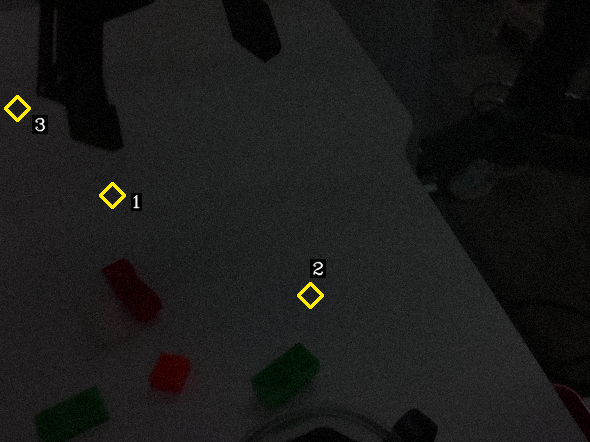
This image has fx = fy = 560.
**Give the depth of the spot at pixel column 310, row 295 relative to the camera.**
0.327 meters

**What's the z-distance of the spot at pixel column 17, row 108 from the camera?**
0.517 meters

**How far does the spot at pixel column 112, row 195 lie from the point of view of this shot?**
0.411 meters

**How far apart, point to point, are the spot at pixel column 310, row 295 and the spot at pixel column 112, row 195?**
0.175 meters

